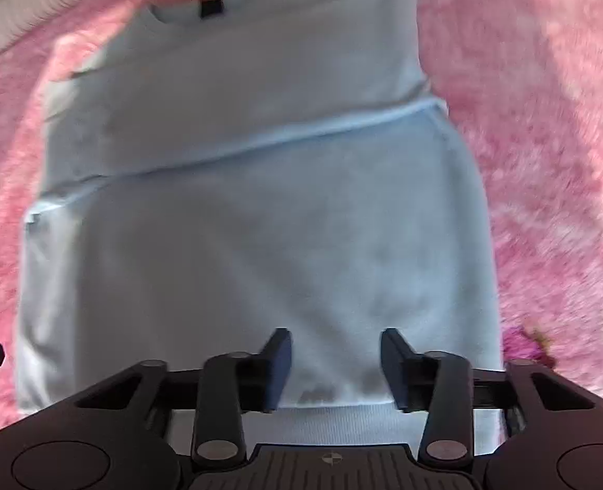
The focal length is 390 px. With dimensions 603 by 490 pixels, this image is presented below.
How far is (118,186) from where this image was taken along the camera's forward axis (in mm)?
343

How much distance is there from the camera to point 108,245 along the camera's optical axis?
32.1cm

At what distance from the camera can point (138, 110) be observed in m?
0.371

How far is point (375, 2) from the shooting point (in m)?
0.362

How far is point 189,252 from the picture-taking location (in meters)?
0.302

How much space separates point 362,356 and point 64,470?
0.732 feet

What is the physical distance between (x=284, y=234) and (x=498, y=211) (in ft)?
0.546

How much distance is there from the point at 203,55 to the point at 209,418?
0.418 m

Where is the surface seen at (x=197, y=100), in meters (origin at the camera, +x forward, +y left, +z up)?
(0.358, 0.106, 0.143)

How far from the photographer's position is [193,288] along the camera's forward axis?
0.953ft

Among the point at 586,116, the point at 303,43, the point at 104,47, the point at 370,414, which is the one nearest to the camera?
the point at 370,414

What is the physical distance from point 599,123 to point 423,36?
0.651 ft

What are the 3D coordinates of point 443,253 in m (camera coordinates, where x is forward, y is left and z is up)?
(0.260, -0.099, -0.006)

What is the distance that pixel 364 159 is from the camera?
29.9 cm

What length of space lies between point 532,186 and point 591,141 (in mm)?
91

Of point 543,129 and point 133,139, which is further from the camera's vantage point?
point 133,139

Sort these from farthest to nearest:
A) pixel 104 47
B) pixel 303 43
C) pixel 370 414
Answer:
pixel 104 47 → pixel 303 43 → pixel 370 414

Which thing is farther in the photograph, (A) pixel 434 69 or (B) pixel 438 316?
(A) pixel 434 69

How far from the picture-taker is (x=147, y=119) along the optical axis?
362mm

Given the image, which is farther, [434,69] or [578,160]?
[434,69]

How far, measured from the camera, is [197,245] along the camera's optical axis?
0.303 metres

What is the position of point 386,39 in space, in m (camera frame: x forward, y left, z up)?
(0.336, -0.080, 0.202)

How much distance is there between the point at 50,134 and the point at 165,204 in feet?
0.780
